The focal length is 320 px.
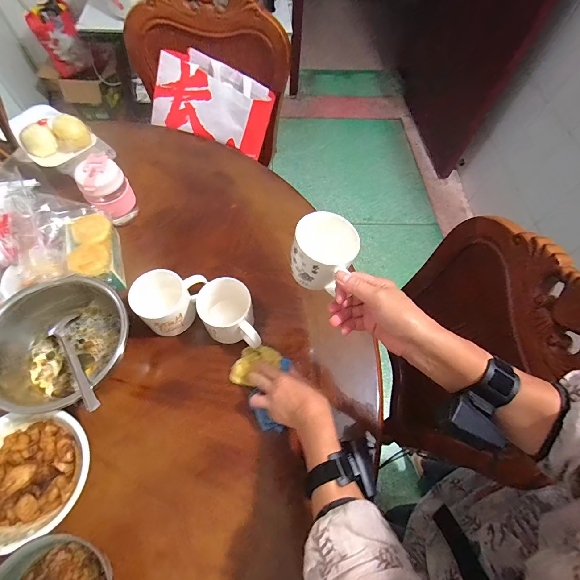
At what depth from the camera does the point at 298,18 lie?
2.068 meters

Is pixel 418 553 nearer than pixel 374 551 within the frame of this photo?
No

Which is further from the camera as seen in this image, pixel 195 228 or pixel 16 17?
pixel 16 17

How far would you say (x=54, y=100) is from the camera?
2.152 m

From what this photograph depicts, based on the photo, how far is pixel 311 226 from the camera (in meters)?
0.399

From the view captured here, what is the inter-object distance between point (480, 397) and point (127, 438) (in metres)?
0.513

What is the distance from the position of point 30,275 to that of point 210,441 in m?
0.403

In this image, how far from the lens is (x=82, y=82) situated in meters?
1.961

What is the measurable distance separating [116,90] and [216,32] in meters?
1.544

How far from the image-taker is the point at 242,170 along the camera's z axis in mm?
787

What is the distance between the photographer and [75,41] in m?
1.805

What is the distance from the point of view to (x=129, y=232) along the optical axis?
0.716m

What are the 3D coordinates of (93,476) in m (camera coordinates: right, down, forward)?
(-0.297, 0.282, 0.478)

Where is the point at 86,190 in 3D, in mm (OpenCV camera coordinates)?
(-383, -187, 596)

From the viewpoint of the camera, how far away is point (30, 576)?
42.0 cm

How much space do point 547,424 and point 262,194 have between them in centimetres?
66.4

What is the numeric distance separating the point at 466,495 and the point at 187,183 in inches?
33.99

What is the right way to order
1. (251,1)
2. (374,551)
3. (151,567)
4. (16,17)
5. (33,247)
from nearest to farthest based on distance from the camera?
(374,551)
(151,567)
(33,247)
(251,1)
(16,17)

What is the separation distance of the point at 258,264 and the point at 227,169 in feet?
0.883

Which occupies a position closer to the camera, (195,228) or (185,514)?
(185,514)

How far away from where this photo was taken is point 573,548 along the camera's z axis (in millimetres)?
272

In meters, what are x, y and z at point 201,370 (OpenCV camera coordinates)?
(-0.159, 0.145, 0.572)

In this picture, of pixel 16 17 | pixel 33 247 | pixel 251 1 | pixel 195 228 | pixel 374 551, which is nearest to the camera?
pixel 374 551
